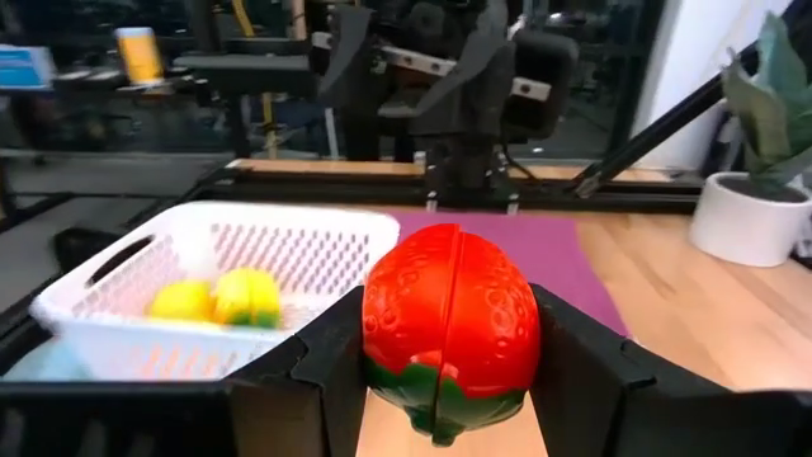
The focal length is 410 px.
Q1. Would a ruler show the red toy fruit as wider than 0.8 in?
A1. yes

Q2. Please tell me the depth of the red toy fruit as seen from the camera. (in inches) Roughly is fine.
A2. 3

